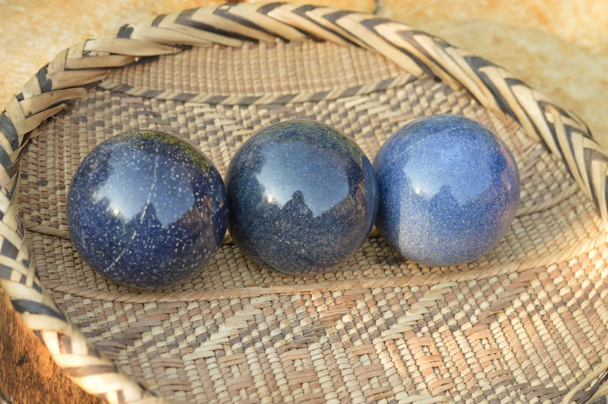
Q: How far is the lazulite sphere at column 147, row 209 to the spot at pixel column 254, row 223? I need it in cm. Answer in JSON.
A: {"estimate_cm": 4.5}
Q: What distance is the lazulite sphere at column 147, row 209 from the camera at? I need it in cm. Answer in JSON.
A: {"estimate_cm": 34.2}
Q: How much distance separates the camera from the spot at pixel column 411, row 292? I need it in cm. Answer in JSON.
A: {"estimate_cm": 39.6}
Q: the depth at the spot at pixel column 254, row 223? I need it in cm. Answer in JSON.
A: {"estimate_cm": 36.5}
Q: What depth does the camera see the spot at pixel column 87, row 84 at? I need it in cm. Answer in JSON.
A: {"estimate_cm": 44.2}
Q: How far into the scene is the spot at pixel column 388, row 221, counting from the camera? I need it in cm. Answer in JSON.
A: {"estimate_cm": 38.6}
Q: distance from the spot at pixel column 388, row 221 to the spot at pixel column 87, row 84? I need it in cm. Answer in JSON.
A: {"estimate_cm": 16.1}
